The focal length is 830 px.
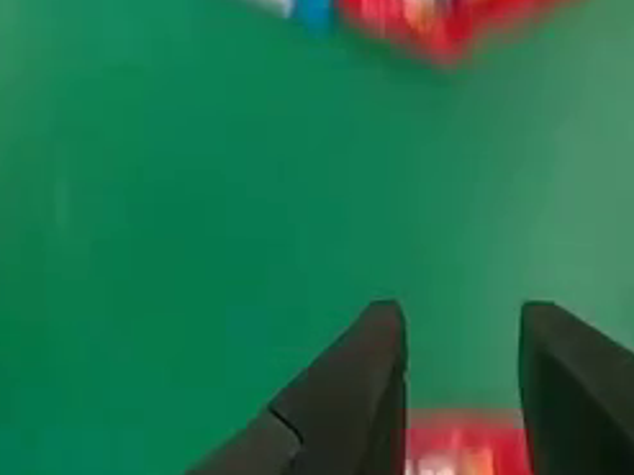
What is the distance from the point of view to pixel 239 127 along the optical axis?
0.808 ft

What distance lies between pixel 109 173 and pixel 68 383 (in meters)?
0.060

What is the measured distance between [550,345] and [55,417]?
16.8cm

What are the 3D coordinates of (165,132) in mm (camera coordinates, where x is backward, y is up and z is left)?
(-248, 31, 44)

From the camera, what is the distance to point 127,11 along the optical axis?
0.860 feet

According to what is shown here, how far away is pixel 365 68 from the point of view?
0.817 feet

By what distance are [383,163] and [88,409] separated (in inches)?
4.08

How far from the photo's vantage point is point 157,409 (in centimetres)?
22.3

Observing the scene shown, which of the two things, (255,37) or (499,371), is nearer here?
(499,371)

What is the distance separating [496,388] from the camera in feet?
0.711

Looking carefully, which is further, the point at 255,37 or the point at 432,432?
the point at 255,37

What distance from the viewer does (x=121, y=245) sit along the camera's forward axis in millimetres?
238

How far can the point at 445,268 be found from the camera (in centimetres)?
22.8

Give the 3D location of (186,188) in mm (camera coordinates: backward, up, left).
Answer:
(-242, 14, 37)

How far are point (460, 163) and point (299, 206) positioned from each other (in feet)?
0.158

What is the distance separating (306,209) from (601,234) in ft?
0.273

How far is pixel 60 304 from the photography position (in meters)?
0.235

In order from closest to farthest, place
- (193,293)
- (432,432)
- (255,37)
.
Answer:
(432,432) → (193,293) → (255,37)

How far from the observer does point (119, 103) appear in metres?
0.252

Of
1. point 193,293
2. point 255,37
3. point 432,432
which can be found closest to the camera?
point 432,432

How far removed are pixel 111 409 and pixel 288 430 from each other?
164 millimetres

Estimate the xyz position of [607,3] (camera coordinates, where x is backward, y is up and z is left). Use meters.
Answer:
(-0.249, 0.073, -0.091)
